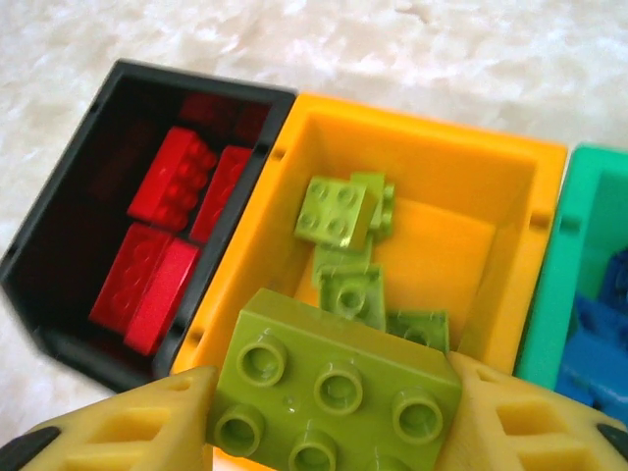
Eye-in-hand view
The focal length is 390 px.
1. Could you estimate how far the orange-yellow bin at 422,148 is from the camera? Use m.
0.174 m
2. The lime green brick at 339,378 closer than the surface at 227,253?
yep
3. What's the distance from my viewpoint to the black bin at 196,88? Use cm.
20.7 cm
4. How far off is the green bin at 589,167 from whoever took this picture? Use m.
0.143 m
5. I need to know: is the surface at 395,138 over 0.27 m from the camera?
nope
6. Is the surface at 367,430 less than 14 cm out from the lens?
yep
